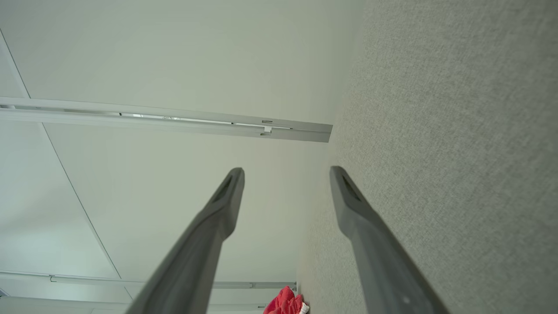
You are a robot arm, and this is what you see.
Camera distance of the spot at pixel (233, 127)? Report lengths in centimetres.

~74.7 centimetres

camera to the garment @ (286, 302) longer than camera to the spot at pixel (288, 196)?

no

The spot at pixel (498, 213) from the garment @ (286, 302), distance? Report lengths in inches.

~21.8 inches

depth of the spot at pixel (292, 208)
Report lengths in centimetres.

~96.1 centimetres

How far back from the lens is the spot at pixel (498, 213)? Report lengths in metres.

~0.120 metres

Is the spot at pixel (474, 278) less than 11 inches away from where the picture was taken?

yes

